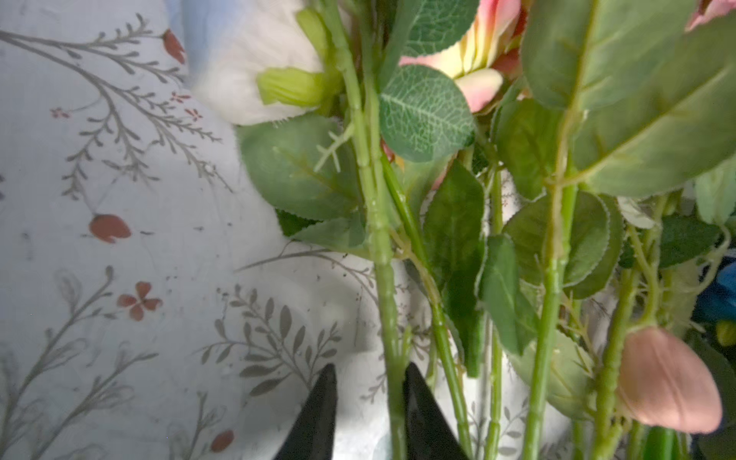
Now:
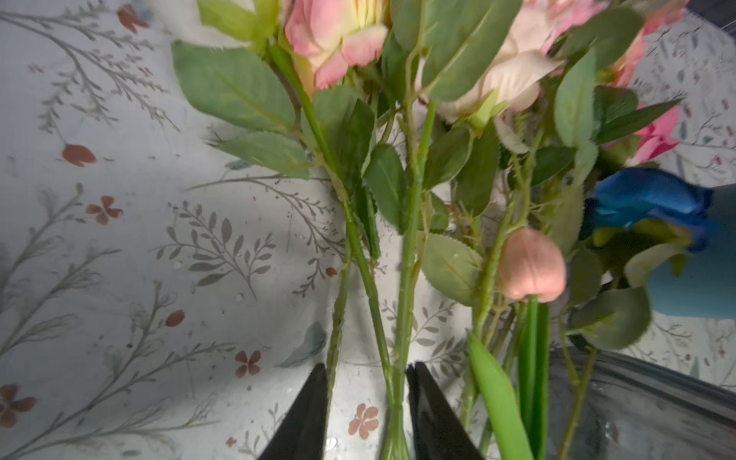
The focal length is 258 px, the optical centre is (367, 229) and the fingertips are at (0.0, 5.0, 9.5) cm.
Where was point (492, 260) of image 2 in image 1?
[609, 367]
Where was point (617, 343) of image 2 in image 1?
out of view
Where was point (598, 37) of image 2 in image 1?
out of view
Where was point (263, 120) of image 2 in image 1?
[337, 198]
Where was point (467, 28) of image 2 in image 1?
[667, 93]
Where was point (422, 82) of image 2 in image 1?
[571, 161]
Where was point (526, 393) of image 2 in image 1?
out of view
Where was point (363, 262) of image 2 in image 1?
[449, 363]
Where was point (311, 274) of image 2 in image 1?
[381, 373]
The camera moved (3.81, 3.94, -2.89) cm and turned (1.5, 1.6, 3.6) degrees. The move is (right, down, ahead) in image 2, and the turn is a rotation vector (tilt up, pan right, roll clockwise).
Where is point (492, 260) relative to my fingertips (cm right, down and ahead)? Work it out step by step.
Same point in image 1: (609, 367)
Lens distortion: small
Corrected for the turn = (609, 367) rotated by (-1.5, -1.6, -3.6) degrees = (607, 357)
Disparity in x = 607 - 492 = 115 px
Pixels from centre = 607 - 367 = 240 px
Depth = (focal length × move right - pixels from centre × move ahead) / disparity = (258 × 3.81 - 240 × (-2.89)) / 115 = (982.98 - (-693.6)) / 115 = 1676.58 / 115 = 14.6 cm
Right of the camera ≈ 7.0 cm
Down from the camera ≈ 1.6 cm
From the fingertips = (right, down, depth) - fingertips = (7.0, 1.6, 14.6) - (0.0, 5.0, 9.5) = (7.0, -3.4, 5.1) cm
Would the fingertips close on that exact spot? no
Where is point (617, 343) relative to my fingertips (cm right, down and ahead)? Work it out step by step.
Same point in image 1: out of view, so can't triangulate
Depth by eye ≈ 14.4 cm
Right of the camera ≈ 14.0 cm
Down from the camera ≈ 6.0 cm
From the fingertips = (right, down, depth) - fingertips = (14.0, 6.0, 14.4) - (0.0, 5.0, 9.5) = (14.0, 1.0, 4.9) cm
Would the fingertips close on that exact spot? no
